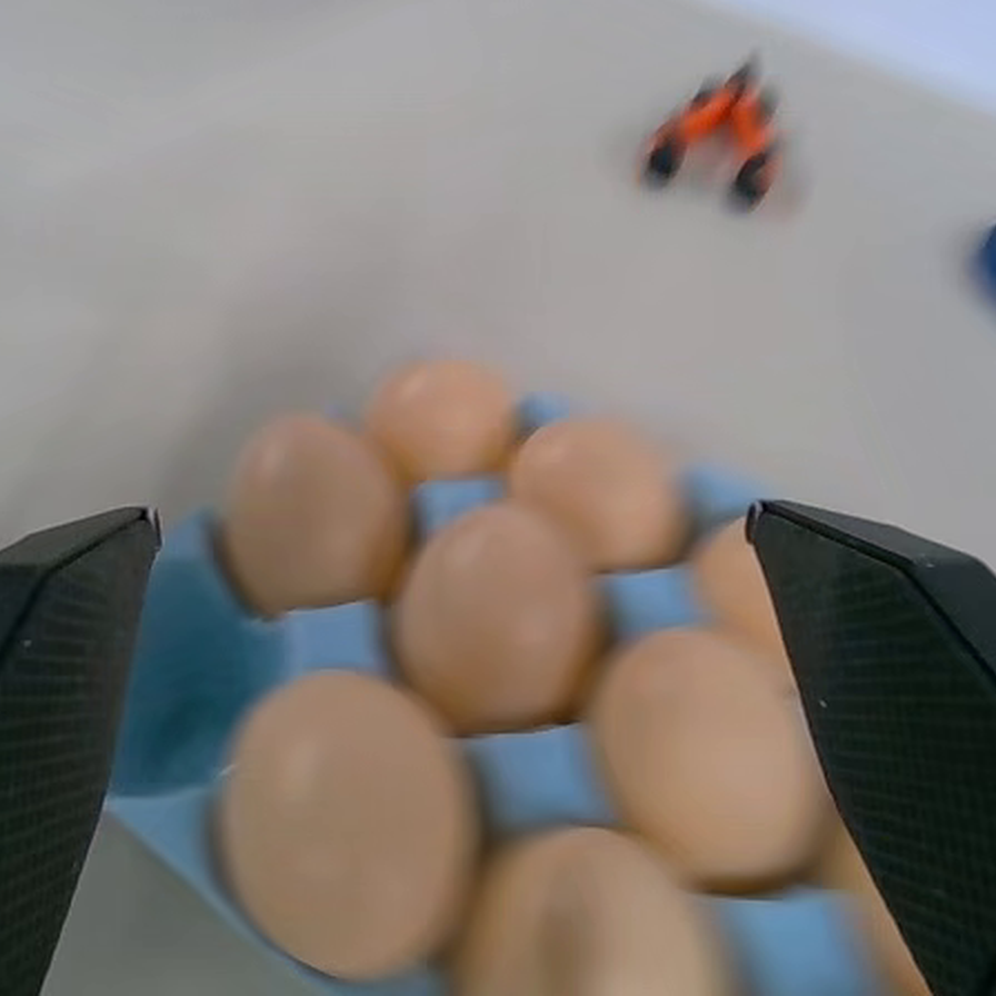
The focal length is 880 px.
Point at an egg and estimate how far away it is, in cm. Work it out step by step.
Position in the image: (350, 828)
Edges: (222, 799), (476, 853)
Size in pixels = √((476 − 222)² + (853 − 799)²) = 260 px
Real size ≈ 3.9 cm
Distance from the camera = focal length × real size / size in pixels = 880 × 3.9 / 260 = 13.2 cm
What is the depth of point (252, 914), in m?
0.125
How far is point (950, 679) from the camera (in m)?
0.067
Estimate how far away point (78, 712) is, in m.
0.076
